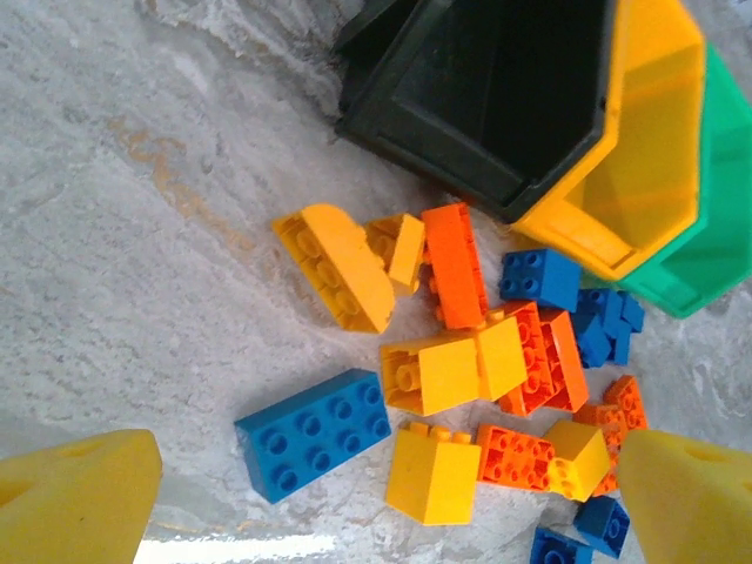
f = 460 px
- fingertips past the blue lego at (303, 435) after moving the gripper 0.16 metres forward?
- Yes
- The blue brick at (602, 522) is fixed in place. Closer to the camera or farther from it: which way does the sloped yellow lego at (435, 463) have to go to reach it?
- Farther
- What horizontal direction in the frame should the sloped yellow lego at (435, 463) be shifted so that it lines up with the gripper?
- Left
- The blue lego at (303, 435) doesn't move. Which direction in the frame, up or down, does the blue brick at (602, 522) have to travel to reach it?
- Up
- Should the robot shift its gripper right or left to close the space between the gripper and the blue brick at (602, 522)?
- Right
- With the gripper fixed, is moving the blue lego at (303, 435) to the right what it would take to align them?
- Yes
